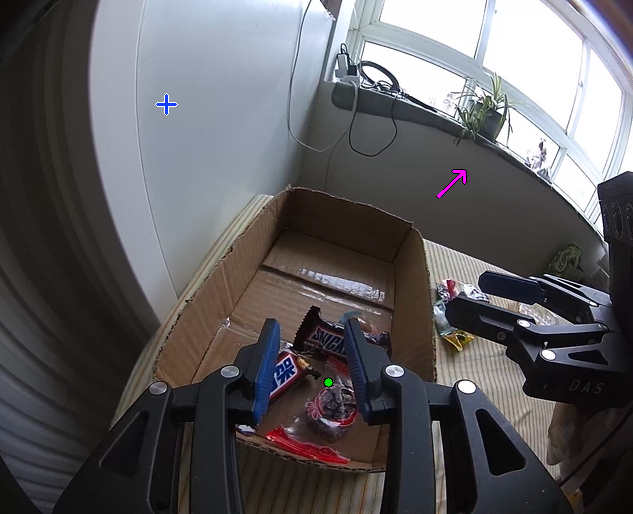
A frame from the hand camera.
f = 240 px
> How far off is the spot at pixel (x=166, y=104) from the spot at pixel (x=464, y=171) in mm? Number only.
761
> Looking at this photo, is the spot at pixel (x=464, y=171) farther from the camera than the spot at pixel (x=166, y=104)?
yes
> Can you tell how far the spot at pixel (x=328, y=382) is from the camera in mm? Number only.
171
